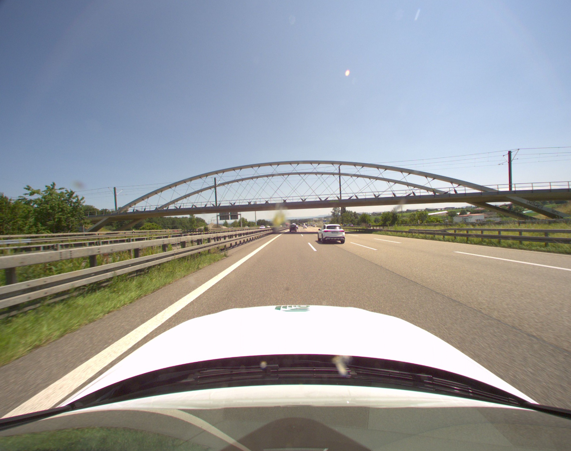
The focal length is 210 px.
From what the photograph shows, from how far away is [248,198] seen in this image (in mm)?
43720

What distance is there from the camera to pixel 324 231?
1686 cm

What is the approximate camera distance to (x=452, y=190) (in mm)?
35737

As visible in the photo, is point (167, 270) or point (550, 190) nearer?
point (167, 270)

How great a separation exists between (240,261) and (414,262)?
720cm

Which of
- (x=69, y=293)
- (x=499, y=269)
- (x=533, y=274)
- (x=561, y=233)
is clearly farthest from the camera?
(x=561, y=233)

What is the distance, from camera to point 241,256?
1077 centimetres

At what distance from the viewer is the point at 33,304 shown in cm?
360

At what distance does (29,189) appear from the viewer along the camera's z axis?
22.2 m

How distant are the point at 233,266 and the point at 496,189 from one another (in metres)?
45.1

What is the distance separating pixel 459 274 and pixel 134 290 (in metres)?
8.57

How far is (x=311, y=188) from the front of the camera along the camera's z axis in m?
41.7

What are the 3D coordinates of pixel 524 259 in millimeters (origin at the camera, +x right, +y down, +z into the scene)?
(9678, 1446, 8787)

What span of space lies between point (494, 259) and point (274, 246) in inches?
470

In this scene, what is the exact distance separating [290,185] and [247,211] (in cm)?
1724

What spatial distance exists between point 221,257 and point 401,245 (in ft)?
41.4

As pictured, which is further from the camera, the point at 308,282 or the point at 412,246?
the point at 412,246

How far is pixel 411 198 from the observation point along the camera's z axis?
37.1 metres

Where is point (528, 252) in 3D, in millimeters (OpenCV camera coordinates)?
(12141, 1435, 10856)

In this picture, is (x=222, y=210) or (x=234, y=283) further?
(x=222, y=210)

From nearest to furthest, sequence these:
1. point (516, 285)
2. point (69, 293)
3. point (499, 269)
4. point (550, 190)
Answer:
1. point (69, 293)
2. point (516, 285)
3. point (499, 269)
4. point (550, 190)

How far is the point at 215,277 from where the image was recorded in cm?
641

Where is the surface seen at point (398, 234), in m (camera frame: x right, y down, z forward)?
(14.04, 1.28, 27.58)
